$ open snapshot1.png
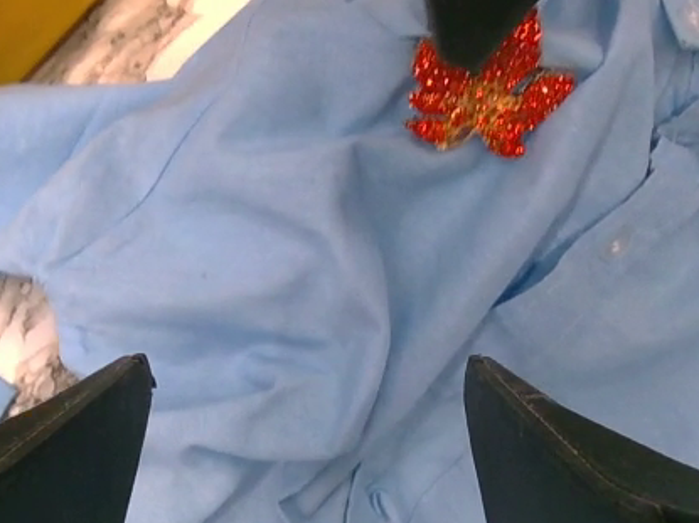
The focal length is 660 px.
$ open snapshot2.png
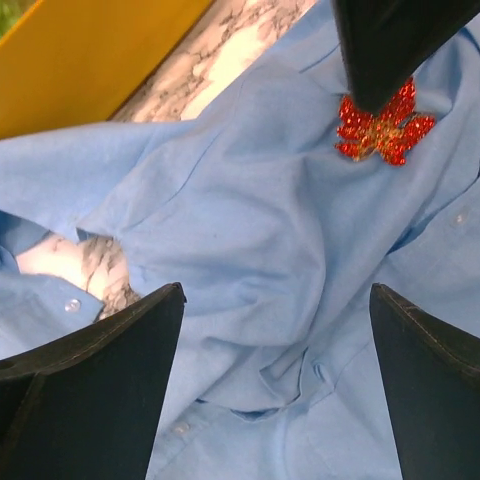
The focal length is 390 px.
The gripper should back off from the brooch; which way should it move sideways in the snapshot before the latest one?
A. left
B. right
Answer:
A
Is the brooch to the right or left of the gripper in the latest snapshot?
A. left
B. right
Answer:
B
